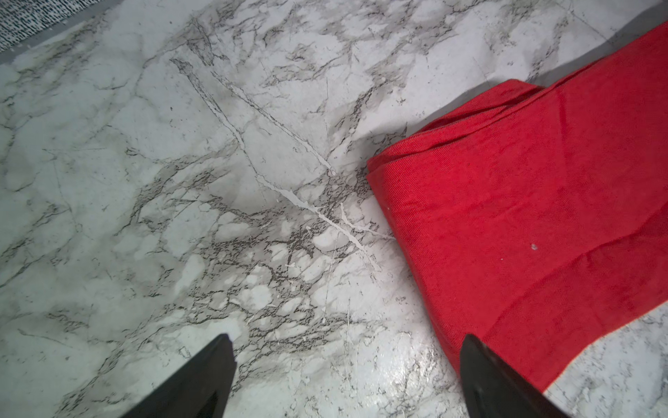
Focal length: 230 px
Find the distance between the point at (x=257, y=339) and the camera. No need to be exact. Answer in a sentence.
The distance from the camera to the point at (x=257, y=339) comes out to 22 centimeters.
Please determine how far apart the point at (x=251, y=45) and the point at (x=266, y=163) are. No need to be exact. Answer in a sentence.
The actual distance between the point at (x=251, y=45) and the point at (x=266, y=163) is close to 12 centimeters.
Compute the norm of the vector from the point at (x=78, y=397) to the point at (x=504, y=92). No need to be exact. Answer in a sentence.
Taking depth into account, the point at (x=78, y=397) and the point at (x=504, y=92) are 49 centimeters apart.
how far away is the point at (x=78, y=397) from the camera in this shot
No need to be exact. Answer in a sentence.
Relative to the camera, the point at (x=78, y=397) sits at a depth of 21 centimeters.
